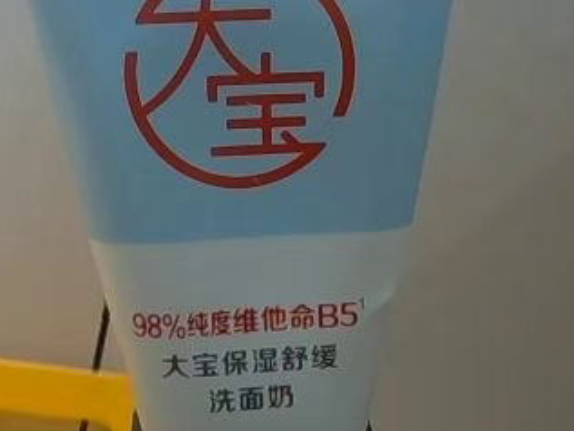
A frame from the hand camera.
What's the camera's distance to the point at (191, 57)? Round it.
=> 11 cm
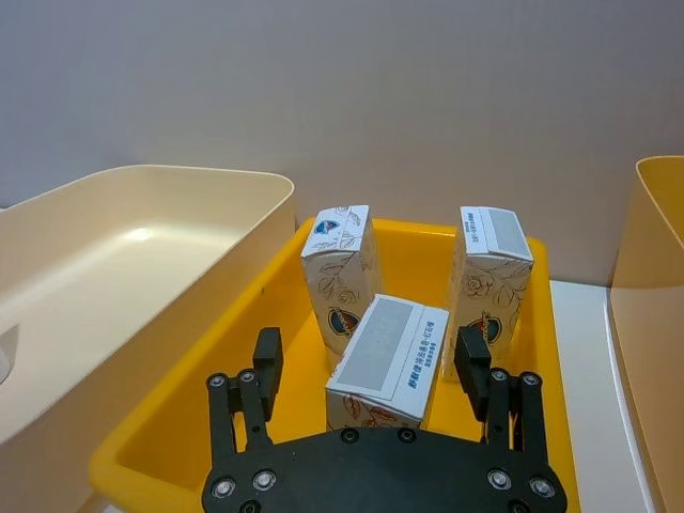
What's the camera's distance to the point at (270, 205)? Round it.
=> 42 cm
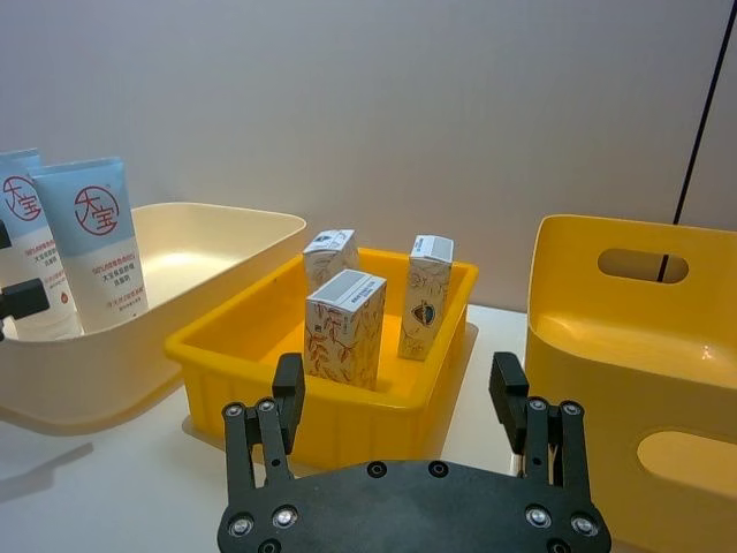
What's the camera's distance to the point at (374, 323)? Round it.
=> 32 cm
